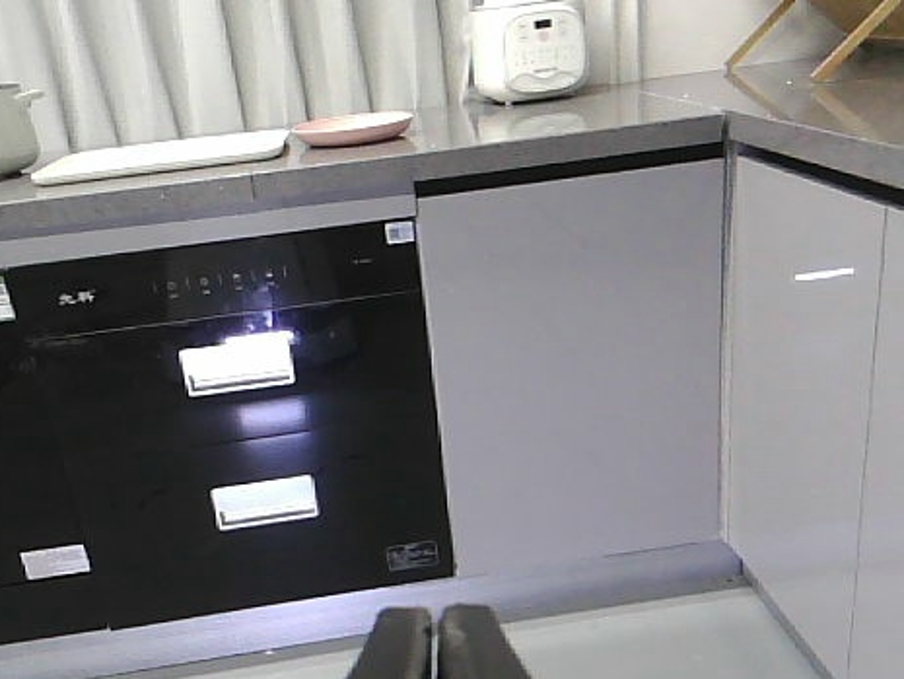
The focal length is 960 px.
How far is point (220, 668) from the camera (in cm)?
168.7
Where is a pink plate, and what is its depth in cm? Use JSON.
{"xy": [356, 135], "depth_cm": 147.4}
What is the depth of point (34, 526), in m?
1.546
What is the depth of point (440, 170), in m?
1.374
